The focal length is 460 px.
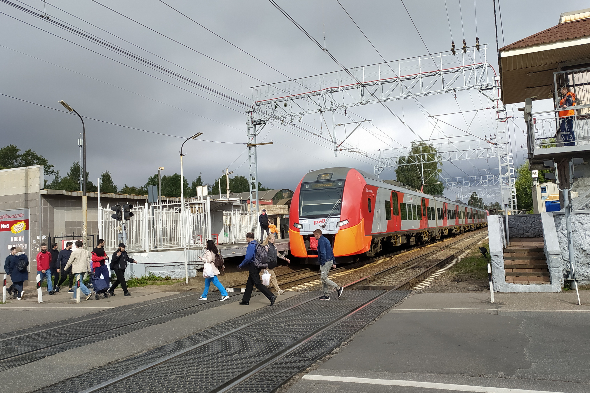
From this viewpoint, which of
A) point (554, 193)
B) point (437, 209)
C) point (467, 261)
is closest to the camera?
point (467, 261)

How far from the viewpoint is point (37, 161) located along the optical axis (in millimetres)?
67250

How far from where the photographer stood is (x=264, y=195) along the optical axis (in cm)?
5678

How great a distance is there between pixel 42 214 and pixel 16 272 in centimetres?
861

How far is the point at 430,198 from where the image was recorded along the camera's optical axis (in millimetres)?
29922

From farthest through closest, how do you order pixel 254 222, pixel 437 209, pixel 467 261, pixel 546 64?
pixel 437 209 → pixel 254 222 → pixel 467 261 → pixel 546 64

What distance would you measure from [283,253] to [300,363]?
13.6 metres

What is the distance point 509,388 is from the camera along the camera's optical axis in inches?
175

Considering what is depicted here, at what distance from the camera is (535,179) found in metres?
36.0

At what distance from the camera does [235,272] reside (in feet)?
55.3

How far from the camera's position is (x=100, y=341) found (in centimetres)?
714

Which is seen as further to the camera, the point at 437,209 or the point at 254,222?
the point at 437,209

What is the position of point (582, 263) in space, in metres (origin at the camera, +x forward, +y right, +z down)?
(9.96, 6.20, 1.45)

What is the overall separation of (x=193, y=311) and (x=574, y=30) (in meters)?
11.5

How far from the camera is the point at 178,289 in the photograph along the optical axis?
1370cm

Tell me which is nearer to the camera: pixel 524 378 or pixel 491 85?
pixel 524 378

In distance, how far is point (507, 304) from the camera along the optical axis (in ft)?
28.5

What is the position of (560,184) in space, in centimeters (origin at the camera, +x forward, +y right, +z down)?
(1359, 779, -34)

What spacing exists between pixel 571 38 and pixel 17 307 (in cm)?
1562

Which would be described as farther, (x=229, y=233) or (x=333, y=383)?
(x=229, y=233)

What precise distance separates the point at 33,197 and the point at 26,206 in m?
0.56

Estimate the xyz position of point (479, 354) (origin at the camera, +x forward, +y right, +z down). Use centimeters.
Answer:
(562, 224, 193)

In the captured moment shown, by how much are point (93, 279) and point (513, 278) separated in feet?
34.6
